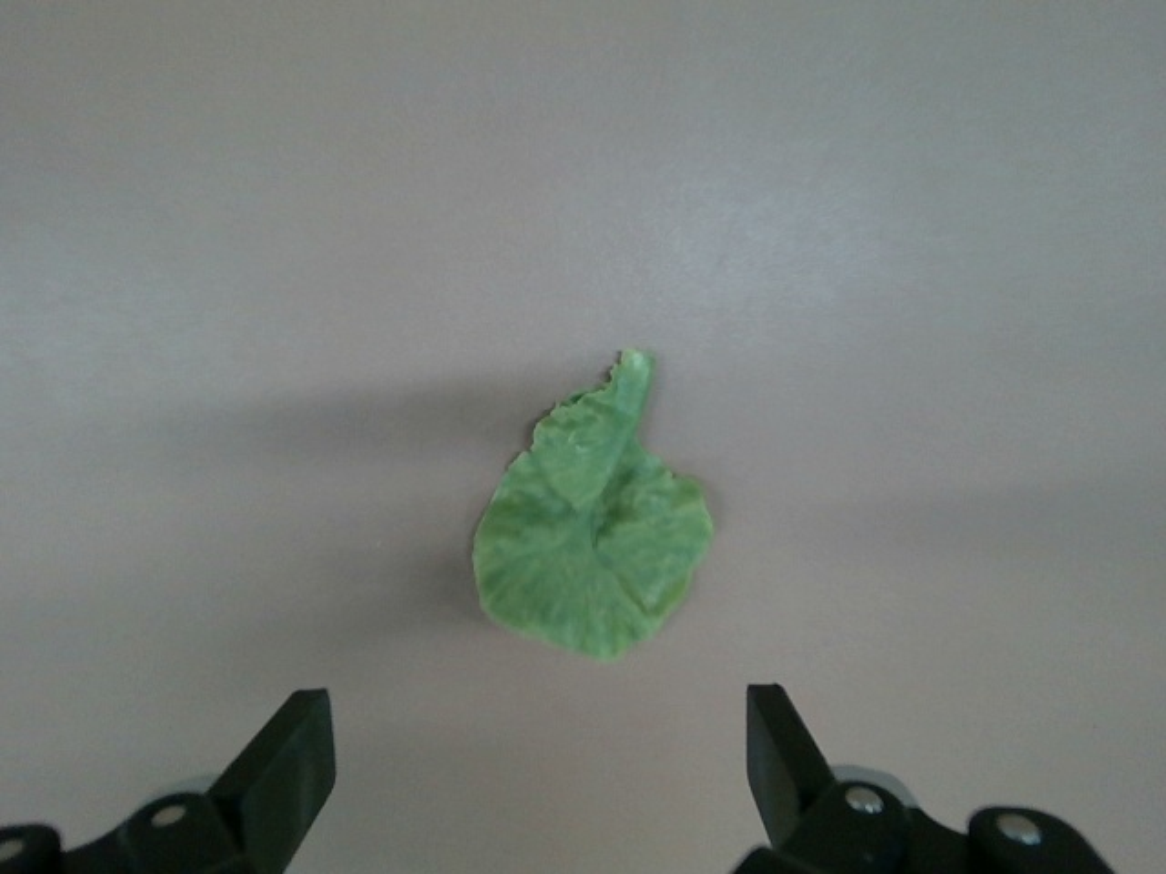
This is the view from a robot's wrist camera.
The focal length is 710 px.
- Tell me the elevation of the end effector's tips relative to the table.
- 198 mm
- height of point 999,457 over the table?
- 0 mm
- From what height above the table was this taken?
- 349 mm
